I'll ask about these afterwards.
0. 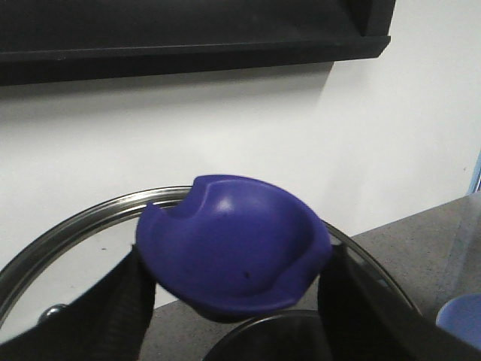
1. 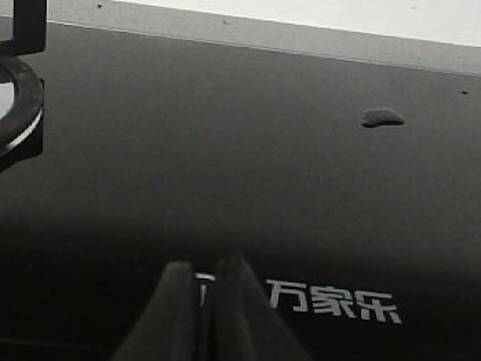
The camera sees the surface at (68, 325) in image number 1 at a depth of 21.9 cm.
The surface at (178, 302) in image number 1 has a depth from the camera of 9.8 cm.
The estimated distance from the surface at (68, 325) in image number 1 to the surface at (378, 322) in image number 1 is 10.4 cm.
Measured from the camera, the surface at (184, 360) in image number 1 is 8.4 cm away.
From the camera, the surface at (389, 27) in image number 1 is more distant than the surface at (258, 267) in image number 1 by 31.2 cm.
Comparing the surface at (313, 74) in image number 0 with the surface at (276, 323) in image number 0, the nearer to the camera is the surface at (276, 323) in image number 0.
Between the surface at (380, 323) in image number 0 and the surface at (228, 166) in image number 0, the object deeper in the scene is the surface at (228, 166) in image number 0.
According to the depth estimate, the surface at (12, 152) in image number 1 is 30.8 cm from the camera.
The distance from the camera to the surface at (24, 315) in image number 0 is 38.9 cm.
